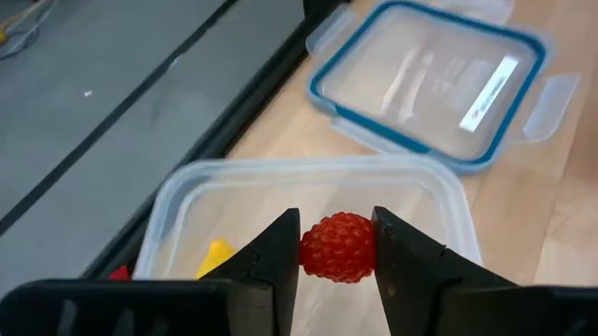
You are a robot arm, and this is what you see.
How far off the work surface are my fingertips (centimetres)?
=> I'd estimate 10.9 cm.
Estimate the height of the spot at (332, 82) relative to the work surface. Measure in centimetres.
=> Its height is 0.0 cm.
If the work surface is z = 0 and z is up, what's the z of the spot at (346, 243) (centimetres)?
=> It's 12.5 cm up.
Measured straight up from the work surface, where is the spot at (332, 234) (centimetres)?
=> Its height is 12.5 cm.
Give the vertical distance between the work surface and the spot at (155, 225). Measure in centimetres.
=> It's 6.7 cm up.
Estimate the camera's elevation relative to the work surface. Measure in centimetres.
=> It's 21.5 cm up.
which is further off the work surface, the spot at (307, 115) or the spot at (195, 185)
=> The spot at (195, 185) is higher.
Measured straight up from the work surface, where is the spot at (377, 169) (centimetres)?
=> Its height is 6.4 cm.
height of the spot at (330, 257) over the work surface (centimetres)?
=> Its height is 12.4 cm.
